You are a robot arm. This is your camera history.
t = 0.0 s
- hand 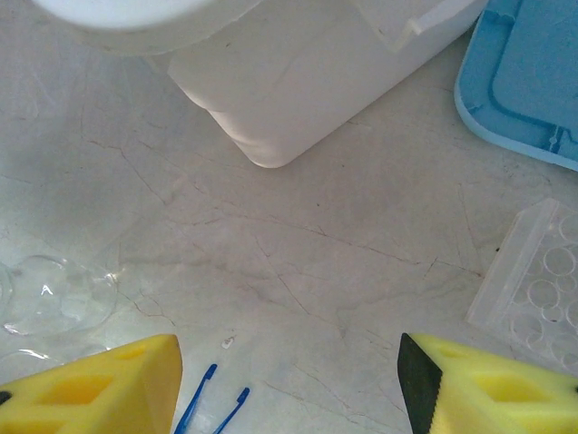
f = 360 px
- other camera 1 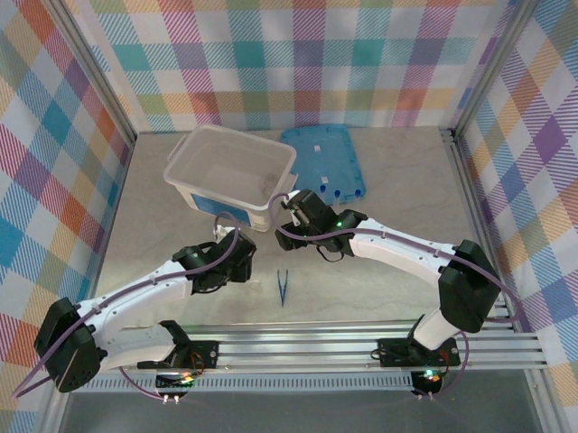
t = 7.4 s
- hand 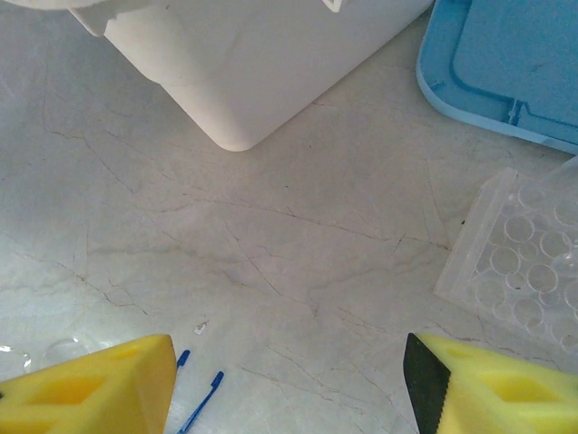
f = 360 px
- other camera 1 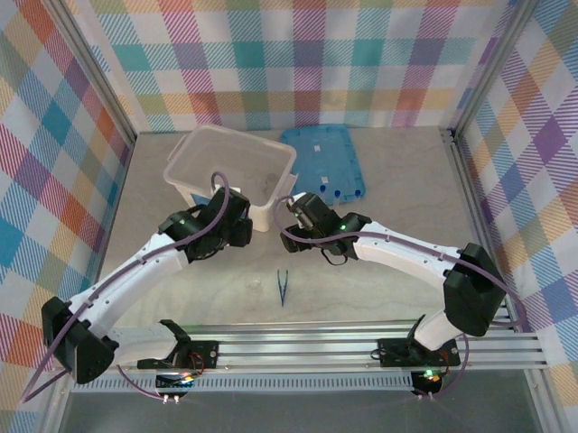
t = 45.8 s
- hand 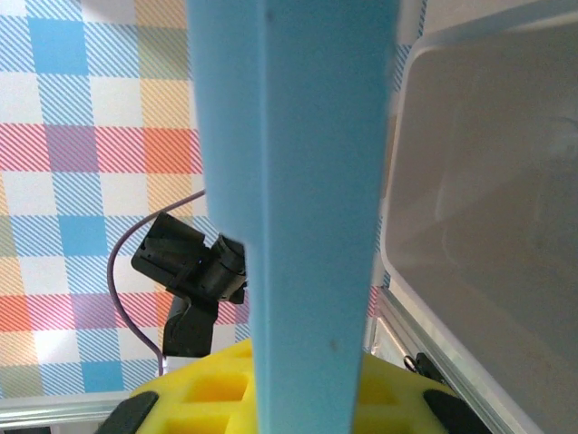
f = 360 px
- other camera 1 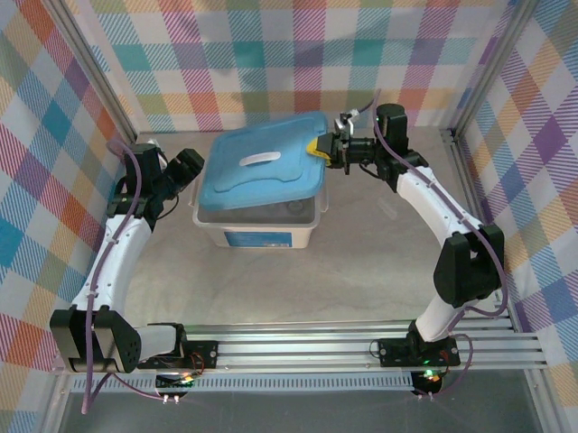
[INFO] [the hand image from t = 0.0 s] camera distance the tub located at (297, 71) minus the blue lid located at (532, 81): -3.4 in.
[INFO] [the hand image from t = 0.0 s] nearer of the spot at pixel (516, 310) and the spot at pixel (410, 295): The spot at pixel (516, 310).
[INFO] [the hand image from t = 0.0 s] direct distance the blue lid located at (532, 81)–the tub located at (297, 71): 7.0 in.
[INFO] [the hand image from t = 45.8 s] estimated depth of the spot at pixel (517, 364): 9.7 in.
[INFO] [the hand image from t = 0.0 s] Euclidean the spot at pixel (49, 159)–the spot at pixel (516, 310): 12.9 in.
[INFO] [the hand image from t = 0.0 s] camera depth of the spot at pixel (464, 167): 9.0 in.
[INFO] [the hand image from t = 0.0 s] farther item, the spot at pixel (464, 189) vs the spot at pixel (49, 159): The spot at pixel (49, 159).
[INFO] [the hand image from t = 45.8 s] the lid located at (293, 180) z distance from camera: 1.7 in.
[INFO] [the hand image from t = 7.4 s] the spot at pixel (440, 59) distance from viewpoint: 9.4 in.
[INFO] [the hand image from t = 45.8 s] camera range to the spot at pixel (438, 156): 15.1 in.
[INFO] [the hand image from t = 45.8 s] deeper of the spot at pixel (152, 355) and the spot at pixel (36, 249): The spot at pixel (152, 355).
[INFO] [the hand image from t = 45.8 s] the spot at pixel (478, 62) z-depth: 13.5 in.
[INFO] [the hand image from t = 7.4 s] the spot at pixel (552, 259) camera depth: 7.2 in.
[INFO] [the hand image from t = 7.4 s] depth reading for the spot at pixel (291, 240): 9.0 in.
